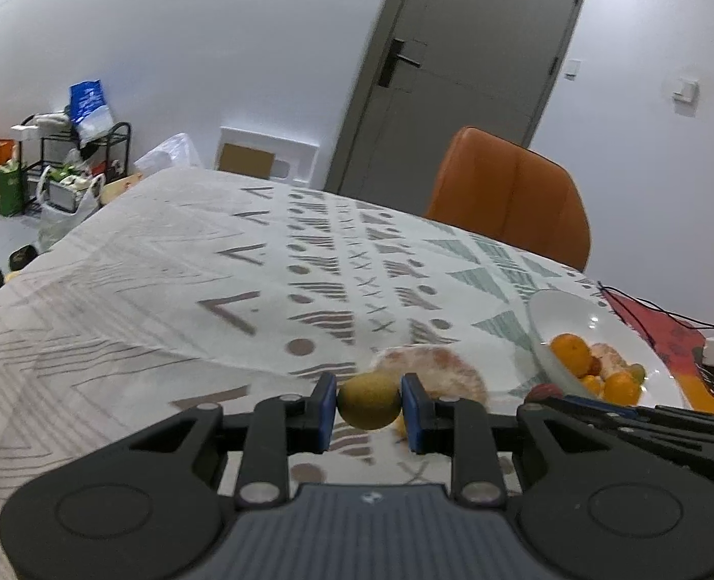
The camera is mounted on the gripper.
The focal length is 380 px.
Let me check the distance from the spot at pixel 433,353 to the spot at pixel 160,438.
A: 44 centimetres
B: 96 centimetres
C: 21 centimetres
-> C: 21 centimetres
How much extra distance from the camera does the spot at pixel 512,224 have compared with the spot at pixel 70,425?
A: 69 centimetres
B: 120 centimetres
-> A: 69 centimetres
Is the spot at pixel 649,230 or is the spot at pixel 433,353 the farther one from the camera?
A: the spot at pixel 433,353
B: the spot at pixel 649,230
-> B: the spot at pixel 649,230
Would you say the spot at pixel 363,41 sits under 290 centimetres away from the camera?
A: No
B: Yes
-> B: Yes
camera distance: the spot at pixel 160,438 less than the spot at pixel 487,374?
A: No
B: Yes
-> B: Yes
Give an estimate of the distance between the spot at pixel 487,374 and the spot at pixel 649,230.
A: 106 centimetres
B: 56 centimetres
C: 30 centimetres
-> A: 106 centimetres
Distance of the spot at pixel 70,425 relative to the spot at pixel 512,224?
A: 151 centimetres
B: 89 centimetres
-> B: 89 centimetres
